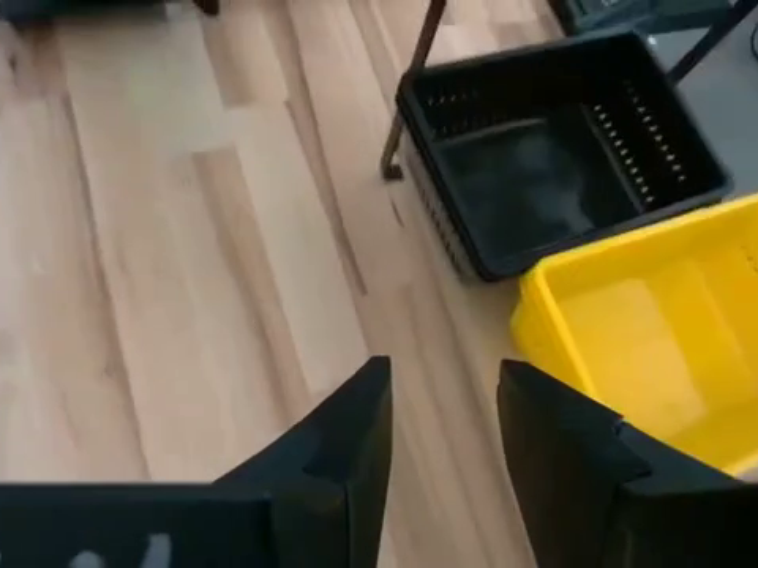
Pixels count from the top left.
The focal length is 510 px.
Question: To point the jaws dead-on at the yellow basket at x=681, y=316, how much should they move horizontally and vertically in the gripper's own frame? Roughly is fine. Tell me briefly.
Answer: Go 18 centimeters right and 8 centimeters down.

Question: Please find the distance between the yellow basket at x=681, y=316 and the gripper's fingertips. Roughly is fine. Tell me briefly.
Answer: About 30 centimeters straight-line.

